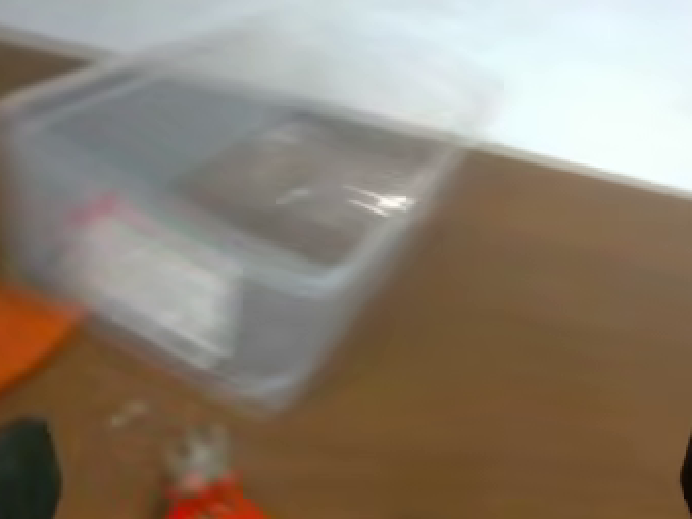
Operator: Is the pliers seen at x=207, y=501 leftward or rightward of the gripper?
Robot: To reach the pliers seen at x=207, y=501, the hand has to go left.
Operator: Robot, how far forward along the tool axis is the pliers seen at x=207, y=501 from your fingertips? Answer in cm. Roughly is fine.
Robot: The forward distance from the fingertips along the approach axis to the pliers seen at x=207, y=501 is 12 centimetres.
